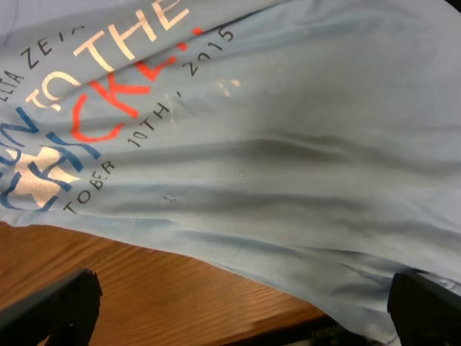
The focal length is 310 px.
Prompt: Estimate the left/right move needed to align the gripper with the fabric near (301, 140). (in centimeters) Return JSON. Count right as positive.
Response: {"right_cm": 5.2}

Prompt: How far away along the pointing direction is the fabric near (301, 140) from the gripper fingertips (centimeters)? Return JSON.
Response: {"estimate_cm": 20.8}

